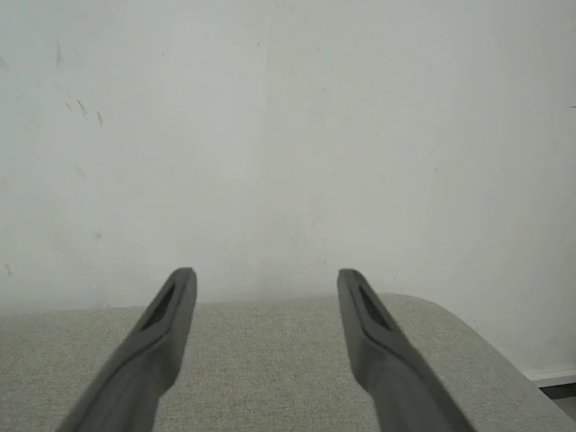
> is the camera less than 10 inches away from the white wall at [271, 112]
No
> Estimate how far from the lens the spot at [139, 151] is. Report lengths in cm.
46.3 centimeters
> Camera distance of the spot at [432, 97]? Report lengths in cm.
51.0 centimeters
